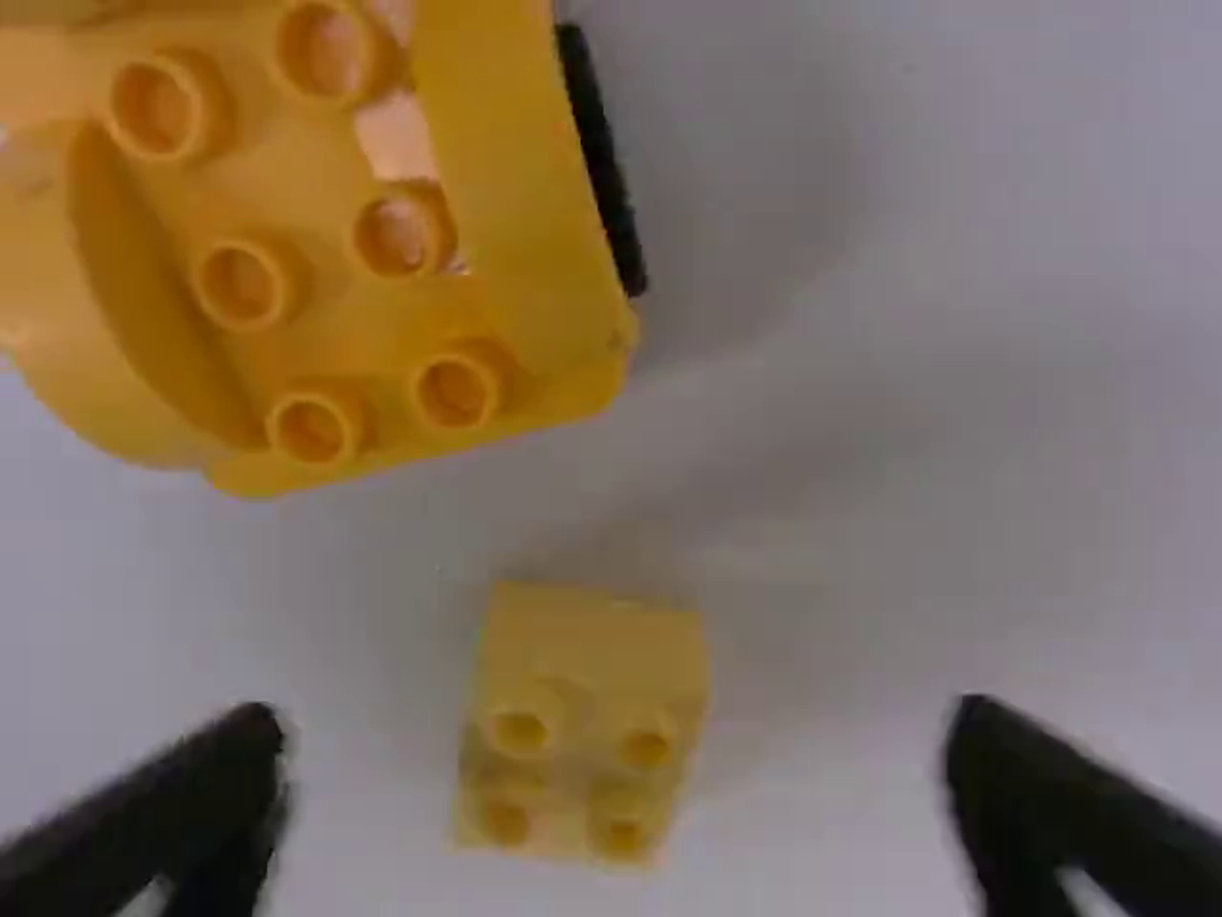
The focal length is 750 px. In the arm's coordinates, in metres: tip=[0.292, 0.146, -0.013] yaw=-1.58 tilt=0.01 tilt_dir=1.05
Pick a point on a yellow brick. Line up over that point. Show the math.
Yellow brick: at (583, 715)
Going straight down, the gripper lands at: (619, 722)
Gap right in the image ≈ -0.005 m
Gap up in the image ≈ 0.001 m
Image right, in the arm's axes = (cos(yaw), sin(yaw)) = (cos(-1.58), sin(-1.58)) = (-0.009, -1.000)
Image up, in the arm's axes = (-sin(yaw), cos(yaw)) = (1.000, -0.009)
Move = gap right × image right + gap up × image up = -0.005 × (-0.009, -1.000) + 0.001 × (1.000, -0.009) = (0.001, 0.005) m
Goal = tip + move = (0.292, 0.146) + (0.001, 0.005) = (0.293, 0.151) m
Distance to move = √(0.001² + 0.005²) = 0.005 m
Lined up to begin with (within 0.02 m)? 0.005 < 0.02, so yes
